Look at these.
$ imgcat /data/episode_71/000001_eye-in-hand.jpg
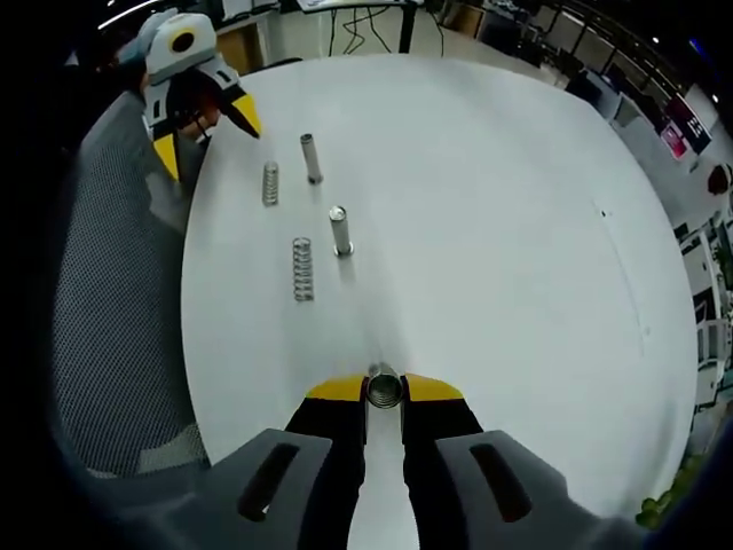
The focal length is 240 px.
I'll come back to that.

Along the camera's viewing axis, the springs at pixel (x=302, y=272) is 7.9 inches out.
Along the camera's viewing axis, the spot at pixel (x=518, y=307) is 7.8 inches out.
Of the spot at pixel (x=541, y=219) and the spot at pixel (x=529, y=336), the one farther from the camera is the spot at pixel (x=541, y=219).
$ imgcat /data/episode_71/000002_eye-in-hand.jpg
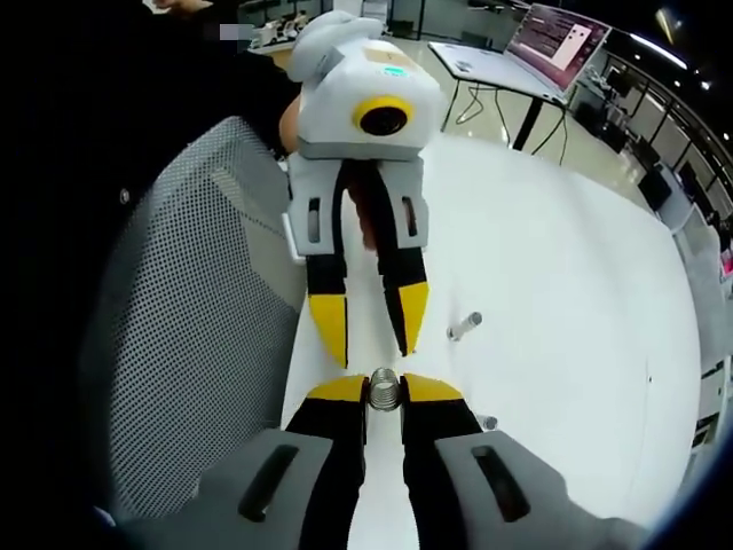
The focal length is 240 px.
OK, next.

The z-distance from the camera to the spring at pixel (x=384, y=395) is 4.2 inches.
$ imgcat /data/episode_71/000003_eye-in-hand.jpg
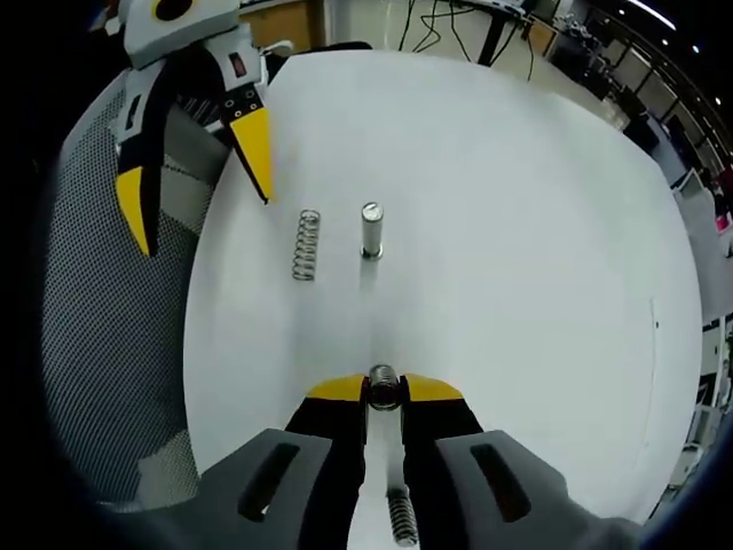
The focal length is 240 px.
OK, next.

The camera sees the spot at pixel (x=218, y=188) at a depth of 7.9 inches.
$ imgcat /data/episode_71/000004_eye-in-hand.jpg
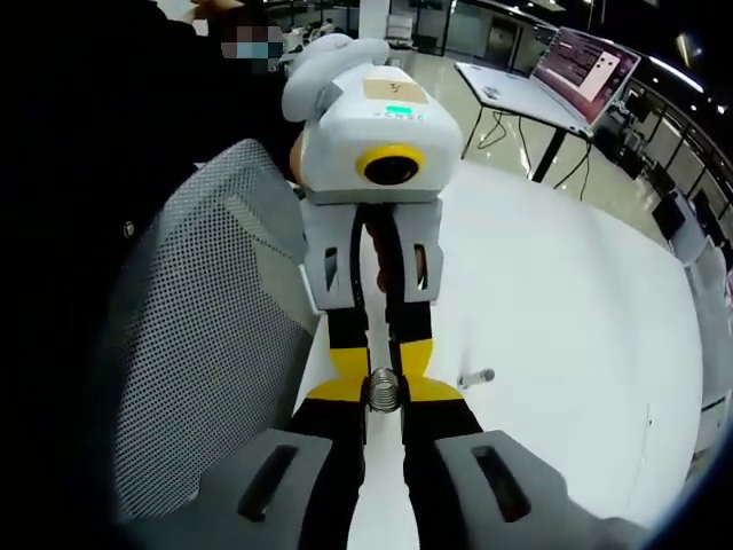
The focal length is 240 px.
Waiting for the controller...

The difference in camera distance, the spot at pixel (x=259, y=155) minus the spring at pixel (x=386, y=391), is 2.7 inches.
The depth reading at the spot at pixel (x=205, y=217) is 6.0 inches.
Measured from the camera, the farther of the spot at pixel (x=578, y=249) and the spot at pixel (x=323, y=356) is the spot at pixel (x=578, y=249).
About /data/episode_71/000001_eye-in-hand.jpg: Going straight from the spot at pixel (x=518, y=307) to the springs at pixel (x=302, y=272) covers 7.8 inches.
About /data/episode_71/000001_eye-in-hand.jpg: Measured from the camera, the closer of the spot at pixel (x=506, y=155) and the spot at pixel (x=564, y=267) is the spot at pixel (x=564, y=267).
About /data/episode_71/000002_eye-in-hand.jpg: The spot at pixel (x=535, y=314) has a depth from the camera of 9.7 inches.
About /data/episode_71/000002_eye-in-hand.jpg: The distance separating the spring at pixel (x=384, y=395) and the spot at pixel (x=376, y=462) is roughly 5.3 inches.
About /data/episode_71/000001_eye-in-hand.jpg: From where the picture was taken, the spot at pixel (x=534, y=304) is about 7.9 inches away.
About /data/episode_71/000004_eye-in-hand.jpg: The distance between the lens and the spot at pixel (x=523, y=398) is 8.1 inches.
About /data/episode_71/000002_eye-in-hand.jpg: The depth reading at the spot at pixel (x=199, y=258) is 6.5 inches.
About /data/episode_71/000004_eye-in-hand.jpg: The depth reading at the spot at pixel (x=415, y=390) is 3.6 inches.
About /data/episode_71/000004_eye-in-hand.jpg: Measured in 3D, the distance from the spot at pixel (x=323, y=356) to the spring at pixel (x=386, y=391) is 5.7 inches.
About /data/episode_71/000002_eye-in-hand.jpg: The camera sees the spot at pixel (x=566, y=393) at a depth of 7.8 inches.
